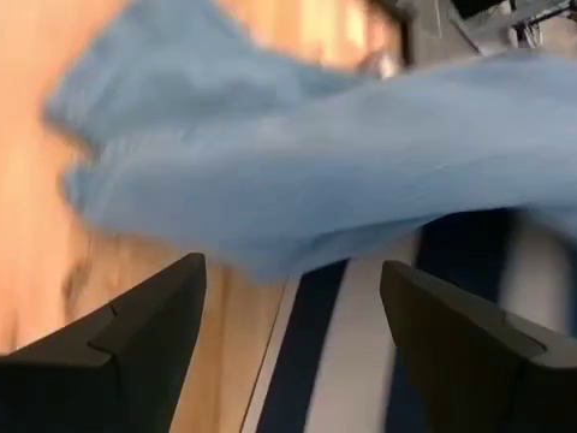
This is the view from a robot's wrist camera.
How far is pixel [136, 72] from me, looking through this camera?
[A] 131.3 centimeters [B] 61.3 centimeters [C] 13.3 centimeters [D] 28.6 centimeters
D
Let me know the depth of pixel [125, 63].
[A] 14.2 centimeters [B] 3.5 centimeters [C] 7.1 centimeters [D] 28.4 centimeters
D
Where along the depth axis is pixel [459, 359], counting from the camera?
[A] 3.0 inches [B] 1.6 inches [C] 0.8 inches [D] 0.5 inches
A
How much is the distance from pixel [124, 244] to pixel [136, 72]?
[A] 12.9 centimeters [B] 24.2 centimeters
A
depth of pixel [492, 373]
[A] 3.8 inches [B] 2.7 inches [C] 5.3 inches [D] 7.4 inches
B
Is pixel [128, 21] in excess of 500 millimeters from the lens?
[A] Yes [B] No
B
